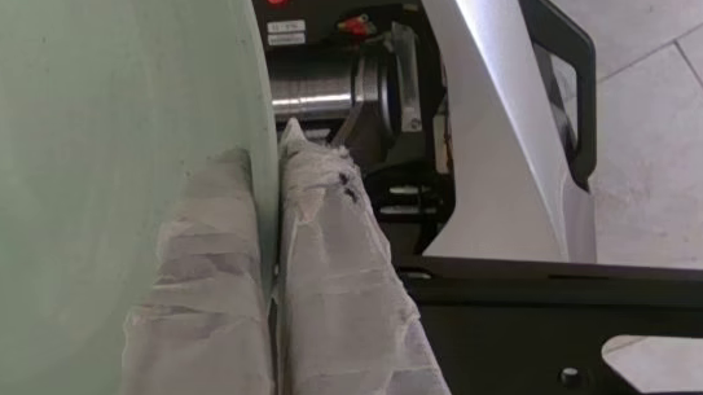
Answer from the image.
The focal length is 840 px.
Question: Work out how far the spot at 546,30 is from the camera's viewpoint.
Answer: roughly 84.0 cm

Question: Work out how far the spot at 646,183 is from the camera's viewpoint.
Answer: roughly 110.1 cm

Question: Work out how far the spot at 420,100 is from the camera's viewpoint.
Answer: roughly 87.8 cm

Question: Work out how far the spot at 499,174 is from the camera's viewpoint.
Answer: roughly 87.0 cm

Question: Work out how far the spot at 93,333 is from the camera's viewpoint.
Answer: roughly 18.3 cm

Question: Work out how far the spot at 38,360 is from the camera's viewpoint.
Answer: roughly 18.9 cm

